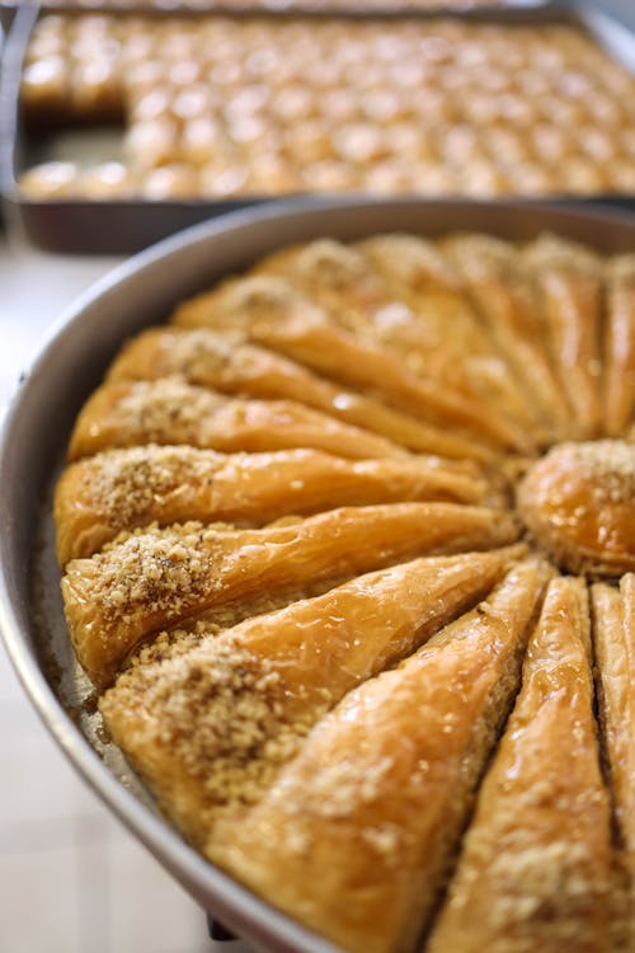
Q1. From this vantage point, how far off is the spot at (x=123, y=416)?
A1. ~484 millimeters

Q2. Tell me the distance from the camera to the dessert slice wedge near (x=248, y=568).
A2. ~430 millimeters

Q3. Need depth of the spot at (x=511, y=599) from the camera.
A3. ~435 millimeters

Q4. camera to the spot at (x=622, y=473) distance pls
A4. ~462 millimeters

Q5. please estimate depth for the spot at (x=634, y=549)
A5. ~450 millimeters

Q6. I'm wondering how far the spot at (x=511, y=599) is from the dessert slice wedge near (x=248, y=568).
A6. ~89 millimeters

Q7. how far away is the spot at (x=634, y=549) from the spot at (x=622, y=473)
A7. ~29 millimeters

